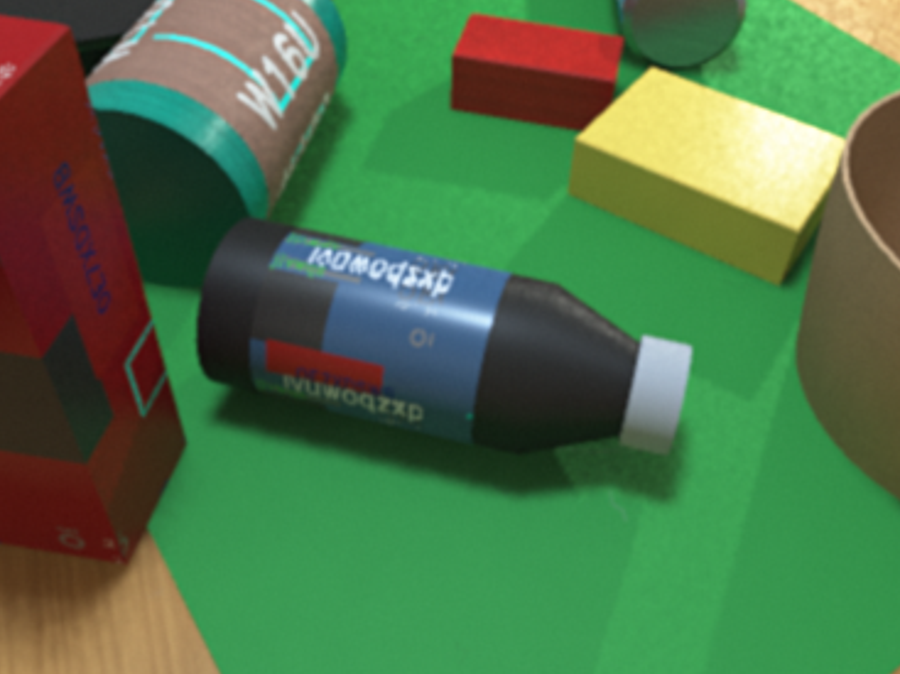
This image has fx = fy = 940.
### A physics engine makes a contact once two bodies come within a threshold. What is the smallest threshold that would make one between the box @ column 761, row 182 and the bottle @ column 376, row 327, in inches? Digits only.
2.9

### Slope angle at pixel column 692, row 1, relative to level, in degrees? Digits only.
90

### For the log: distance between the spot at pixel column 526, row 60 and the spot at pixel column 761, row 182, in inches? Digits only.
4.2

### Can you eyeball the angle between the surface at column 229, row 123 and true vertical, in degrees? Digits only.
43

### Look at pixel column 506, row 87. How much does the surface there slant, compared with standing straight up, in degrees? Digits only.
0

